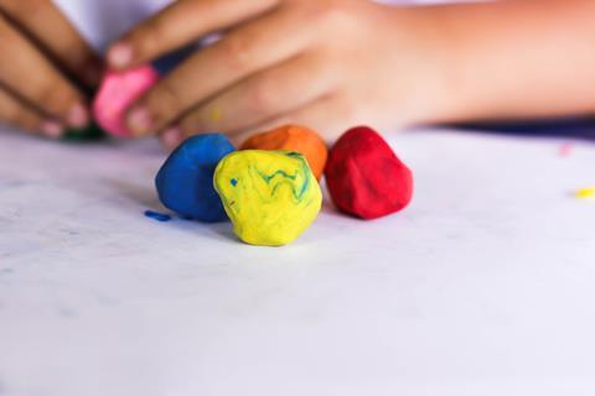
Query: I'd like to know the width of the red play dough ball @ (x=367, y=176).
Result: 2.9 centimetres.
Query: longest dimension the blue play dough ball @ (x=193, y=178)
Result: 2.6 centimetres.
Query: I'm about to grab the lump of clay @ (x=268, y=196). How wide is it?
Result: 3.1 centimetres.
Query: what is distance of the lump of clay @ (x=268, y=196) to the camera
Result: 35.4 centimetres.
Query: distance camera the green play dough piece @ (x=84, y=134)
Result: 49.3 centimetres.
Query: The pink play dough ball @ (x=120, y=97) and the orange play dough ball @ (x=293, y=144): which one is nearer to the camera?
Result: The orange play dough ball.
